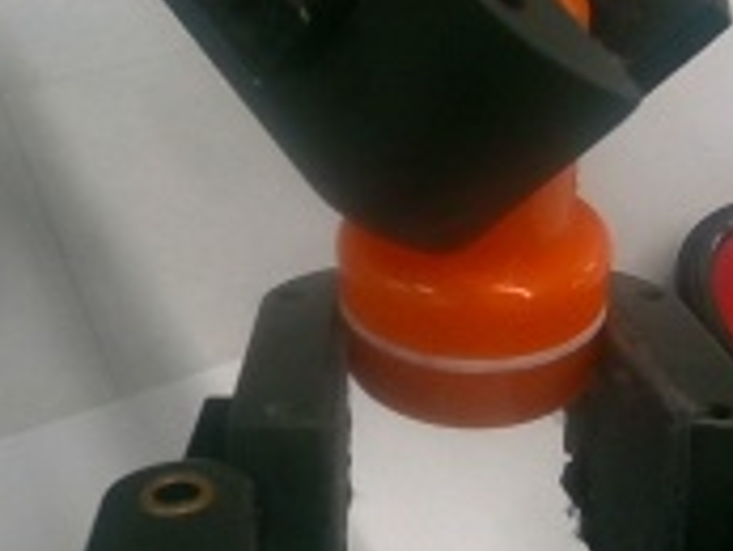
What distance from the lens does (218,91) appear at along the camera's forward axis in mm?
230

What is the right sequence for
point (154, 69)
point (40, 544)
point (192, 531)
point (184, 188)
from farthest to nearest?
point (154, 69) > point (184, 188) > point (40, 544) > point (192, 531)

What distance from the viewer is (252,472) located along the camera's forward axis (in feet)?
0.236

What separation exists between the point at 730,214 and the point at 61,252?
0.465 ft

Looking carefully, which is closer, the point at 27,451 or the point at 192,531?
the point at 192,531

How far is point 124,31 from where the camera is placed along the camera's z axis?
242 millimetres

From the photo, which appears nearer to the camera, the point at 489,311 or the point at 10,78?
the point at 489,311

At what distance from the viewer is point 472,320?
7.3 centimetres

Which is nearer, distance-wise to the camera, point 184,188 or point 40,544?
point 40,544

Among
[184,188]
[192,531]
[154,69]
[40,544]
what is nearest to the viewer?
[192,531]

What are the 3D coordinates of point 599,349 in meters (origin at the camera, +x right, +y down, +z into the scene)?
(0.022, 0.007, 0.086)

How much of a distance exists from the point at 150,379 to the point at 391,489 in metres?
0.050

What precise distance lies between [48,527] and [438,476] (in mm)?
67

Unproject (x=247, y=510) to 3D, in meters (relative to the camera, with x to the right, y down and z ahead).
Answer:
(-0.009, 0.017, 0.067)

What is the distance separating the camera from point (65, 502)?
15.5 centimetres

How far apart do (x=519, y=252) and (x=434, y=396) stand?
1.5 centimetres

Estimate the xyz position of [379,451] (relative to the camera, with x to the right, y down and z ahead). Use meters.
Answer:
(0.002, 0.032, 0.166)

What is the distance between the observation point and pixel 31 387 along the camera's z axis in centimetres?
17.0

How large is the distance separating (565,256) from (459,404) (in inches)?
0.61

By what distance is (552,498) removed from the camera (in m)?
0.162

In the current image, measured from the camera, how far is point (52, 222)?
0.197m

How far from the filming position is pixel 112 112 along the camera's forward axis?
22.2 centimetres

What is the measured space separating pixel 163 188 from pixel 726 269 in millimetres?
122
